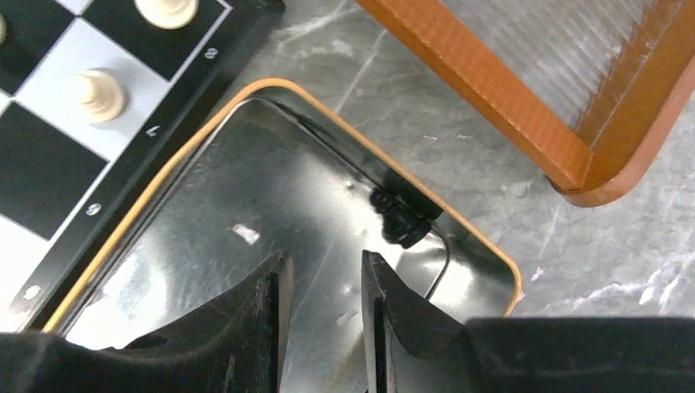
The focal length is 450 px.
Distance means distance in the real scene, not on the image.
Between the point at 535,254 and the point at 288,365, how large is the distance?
130mm

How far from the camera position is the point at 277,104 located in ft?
0.55

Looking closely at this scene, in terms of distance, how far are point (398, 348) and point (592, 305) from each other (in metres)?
0.21

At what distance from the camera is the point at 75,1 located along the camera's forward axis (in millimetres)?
134

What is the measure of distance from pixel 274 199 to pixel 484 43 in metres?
0.11

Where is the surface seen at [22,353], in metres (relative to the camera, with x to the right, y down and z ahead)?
(-0.025, 0.012, 0.033)

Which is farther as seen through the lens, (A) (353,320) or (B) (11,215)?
(A) (353,320)

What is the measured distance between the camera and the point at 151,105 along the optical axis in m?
0.14

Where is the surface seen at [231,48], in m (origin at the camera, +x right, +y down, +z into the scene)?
(-0.039, -0.049, 0.149)

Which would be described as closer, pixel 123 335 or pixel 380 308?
pixel 380 308

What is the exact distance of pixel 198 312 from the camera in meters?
0.09

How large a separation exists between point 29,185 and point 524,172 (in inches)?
7.79

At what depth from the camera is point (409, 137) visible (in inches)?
7.54

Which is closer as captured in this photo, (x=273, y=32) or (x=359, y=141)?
(x=359, y=141)

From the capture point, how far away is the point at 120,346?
15.9 centimetres

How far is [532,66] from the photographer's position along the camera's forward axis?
20.0 cm

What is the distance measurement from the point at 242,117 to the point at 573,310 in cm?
19.2

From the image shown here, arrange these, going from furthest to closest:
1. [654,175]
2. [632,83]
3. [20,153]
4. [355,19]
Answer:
[654,175] → [632,83] → [355,19] → [20,153]

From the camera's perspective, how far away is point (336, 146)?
175 millimetres

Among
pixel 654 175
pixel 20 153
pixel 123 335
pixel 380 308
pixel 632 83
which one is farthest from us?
pixel 654 175

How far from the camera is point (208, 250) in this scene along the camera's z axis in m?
0.17

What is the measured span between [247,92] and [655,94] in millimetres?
174

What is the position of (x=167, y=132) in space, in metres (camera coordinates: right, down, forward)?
(-0.059, -0.021, 0.145)
